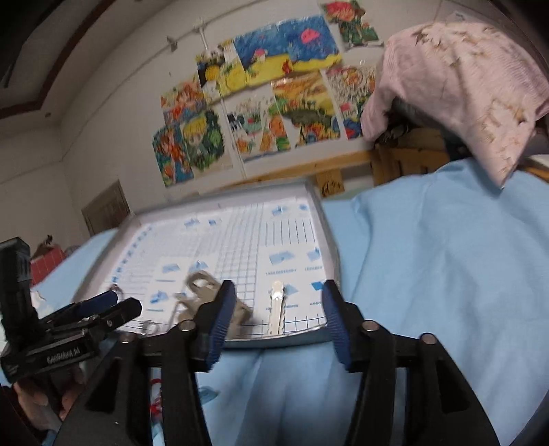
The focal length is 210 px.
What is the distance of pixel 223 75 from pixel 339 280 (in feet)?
3.858

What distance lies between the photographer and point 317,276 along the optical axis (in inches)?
8.00

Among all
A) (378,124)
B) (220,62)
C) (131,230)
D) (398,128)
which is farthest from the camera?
(220,62)

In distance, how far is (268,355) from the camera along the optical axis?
14.2 cm

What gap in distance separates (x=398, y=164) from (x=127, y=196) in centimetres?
175.6

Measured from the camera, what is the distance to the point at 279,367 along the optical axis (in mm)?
128

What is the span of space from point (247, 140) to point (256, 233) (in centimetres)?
86.6

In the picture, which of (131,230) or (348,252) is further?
(131,230)

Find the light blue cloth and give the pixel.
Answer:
[429, 274]

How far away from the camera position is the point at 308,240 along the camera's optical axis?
0.252m

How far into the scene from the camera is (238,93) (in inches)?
35.83

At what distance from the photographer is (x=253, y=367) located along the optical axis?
0.135m

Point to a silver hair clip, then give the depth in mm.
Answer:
[276,309], 176 mm

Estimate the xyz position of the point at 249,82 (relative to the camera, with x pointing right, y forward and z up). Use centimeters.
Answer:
(-13.4, 87.6, 75.7)

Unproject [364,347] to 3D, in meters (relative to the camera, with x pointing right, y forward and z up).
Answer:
(0.032, 0.063, -0.042)

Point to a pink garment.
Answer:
(456,79)

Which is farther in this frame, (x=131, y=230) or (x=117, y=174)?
(x=117, y=174)

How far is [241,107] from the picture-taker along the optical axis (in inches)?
37.01

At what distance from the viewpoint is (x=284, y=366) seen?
5.05 inches

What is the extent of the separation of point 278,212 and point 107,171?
1732 mm
